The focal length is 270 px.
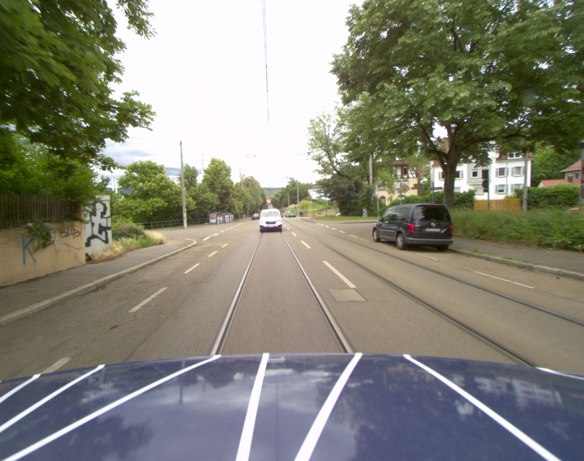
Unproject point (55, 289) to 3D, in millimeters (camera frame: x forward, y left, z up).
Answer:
(6083, 5647, -1414)

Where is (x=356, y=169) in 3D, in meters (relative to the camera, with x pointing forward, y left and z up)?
(39.07, -8.78, 8.62)

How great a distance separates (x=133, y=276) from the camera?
8159 mm

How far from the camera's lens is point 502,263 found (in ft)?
29.0

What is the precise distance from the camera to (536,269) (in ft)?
25.9

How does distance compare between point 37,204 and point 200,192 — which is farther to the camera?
point 200,192

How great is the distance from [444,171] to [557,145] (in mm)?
5479

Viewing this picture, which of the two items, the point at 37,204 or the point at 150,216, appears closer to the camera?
the point at 37,204

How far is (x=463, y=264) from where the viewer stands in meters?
9.07

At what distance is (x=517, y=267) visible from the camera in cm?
828

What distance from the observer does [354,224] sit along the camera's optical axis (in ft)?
95.3

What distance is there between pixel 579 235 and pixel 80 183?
49.3 ft

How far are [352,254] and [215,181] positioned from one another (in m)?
44.3

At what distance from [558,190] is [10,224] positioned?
108 ft

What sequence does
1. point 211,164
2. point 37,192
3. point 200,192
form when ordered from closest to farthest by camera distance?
point 37,192 < point 200,192 < point 211,164

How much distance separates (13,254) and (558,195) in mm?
32703

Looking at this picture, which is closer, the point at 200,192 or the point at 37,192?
the point at 37,192

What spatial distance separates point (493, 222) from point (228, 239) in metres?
13.9

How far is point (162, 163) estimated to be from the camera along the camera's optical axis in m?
36.4

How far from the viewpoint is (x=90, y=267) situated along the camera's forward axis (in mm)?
8520

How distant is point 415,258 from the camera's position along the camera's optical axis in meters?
9.67

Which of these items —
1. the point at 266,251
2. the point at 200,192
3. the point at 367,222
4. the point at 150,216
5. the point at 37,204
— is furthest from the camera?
the point at 200,192

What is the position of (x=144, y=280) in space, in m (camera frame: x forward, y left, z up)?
(7.51, 4.24, -1.42)
